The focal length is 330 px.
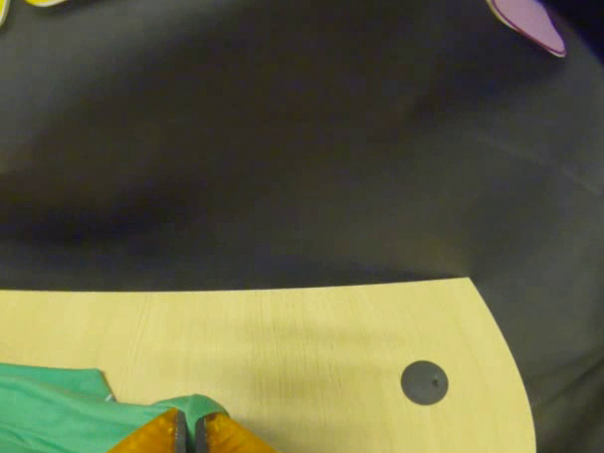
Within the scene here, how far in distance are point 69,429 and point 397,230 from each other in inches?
14.99

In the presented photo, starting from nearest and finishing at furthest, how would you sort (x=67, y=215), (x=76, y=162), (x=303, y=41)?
(x=303, y=41) → (x=76, y=162) → (x=67, y=215)

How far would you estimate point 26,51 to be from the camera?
0.497 feet

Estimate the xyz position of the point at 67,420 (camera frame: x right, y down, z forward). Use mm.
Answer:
(-170, 171, 152)

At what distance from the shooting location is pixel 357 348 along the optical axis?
11.79 inches

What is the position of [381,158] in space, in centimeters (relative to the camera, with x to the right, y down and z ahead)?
(7.7, -7.1, 28.6)

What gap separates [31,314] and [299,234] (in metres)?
0.331

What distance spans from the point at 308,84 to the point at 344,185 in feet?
0.366

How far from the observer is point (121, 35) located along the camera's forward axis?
0.563 ft

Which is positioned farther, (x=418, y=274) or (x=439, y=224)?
(x=418, y=274)

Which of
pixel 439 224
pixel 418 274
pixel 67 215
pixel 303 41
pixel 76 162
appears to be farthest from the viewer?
pixel 418 274

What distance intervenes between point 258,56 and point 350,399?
0.326 m

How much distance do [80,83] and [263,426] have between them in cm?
35.7

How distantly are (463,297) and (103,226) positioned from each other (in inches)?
17.89

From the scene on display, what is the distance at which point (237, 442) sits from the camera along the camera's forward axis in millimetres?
92

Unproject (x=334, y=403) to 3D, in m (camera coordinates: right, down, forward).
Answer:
(0.042, 0.171, 0.243)

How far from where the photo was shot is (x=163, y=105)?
22.1cm

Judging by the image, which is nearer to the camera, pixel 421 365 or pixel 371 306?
pixel 421 365

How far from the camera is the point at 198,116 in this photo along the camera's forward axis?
23.5 cm

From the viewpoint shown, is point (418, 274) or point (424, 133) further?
point (418, 274)

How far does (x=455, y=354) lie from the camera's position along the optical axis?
305 millimetres

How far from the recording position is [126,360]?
0.793 ft

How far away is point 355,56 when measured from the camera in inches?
8.49
